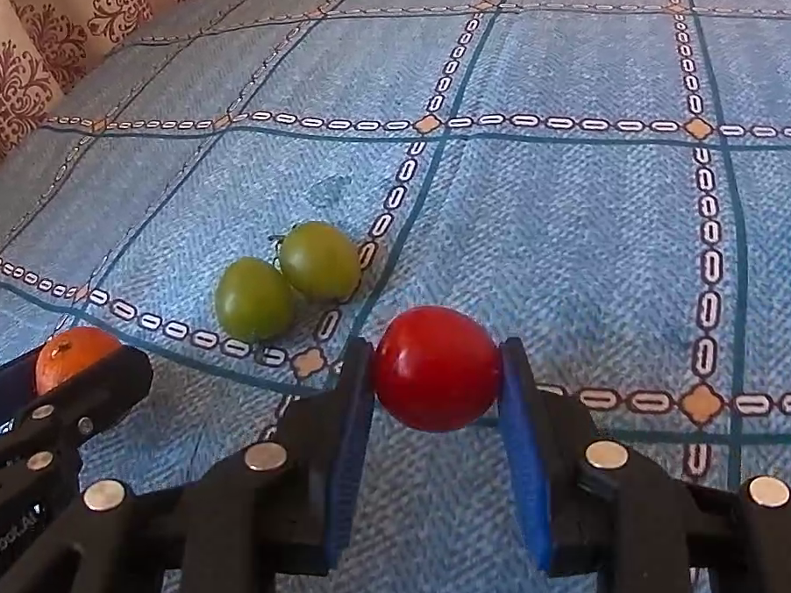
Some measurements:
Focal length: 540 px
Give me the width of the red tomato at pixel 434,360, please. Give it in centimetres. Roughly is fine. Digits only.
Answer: 3
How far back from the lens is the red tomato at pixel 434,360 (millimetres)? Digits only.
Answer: 110
